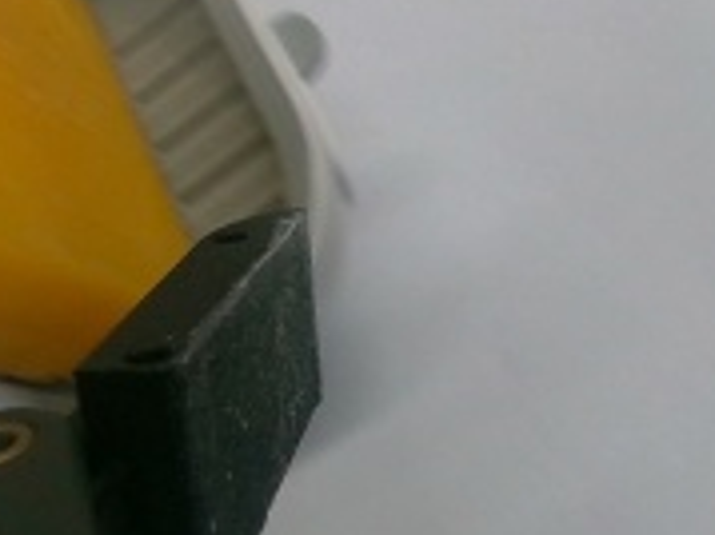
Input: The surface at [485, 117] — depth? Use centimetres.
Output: Approximately 26.6 cm.
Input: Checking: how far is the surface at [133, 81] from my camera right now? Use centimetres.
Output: Approximately 23.2 cm.
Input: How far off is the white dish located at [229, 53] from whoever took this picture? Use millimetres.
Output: Approximately 227 mm.
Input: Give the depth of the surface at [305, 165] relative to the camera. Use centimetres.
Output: Approximately 20.4 cm.
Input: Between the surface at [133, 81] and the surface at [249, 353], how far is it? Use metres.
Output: Approximately 0.154 m.
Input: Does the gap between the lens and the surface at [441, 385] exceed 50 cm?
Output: No.
